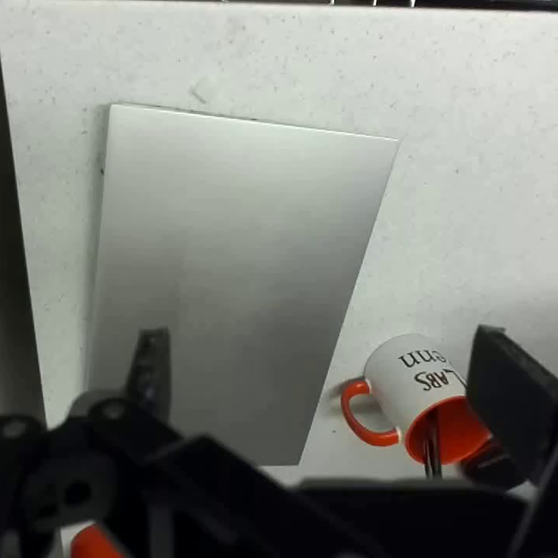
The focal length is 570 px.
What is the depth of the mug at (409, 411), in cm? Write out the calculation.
Real size: about 10.6 cm
Edges: (368, 443), (459, 374)
Apparent size = sqrt((459 - 368)^2 + (443 - 374)^2) = 114 px
Depth = focal length * real size / apparent size = 570 * 10.6 / 114 = 53.0 cm
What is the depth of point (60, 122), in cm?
42.7
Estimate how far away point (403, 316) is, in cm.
56.9
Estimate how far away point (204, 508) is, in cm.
8.3
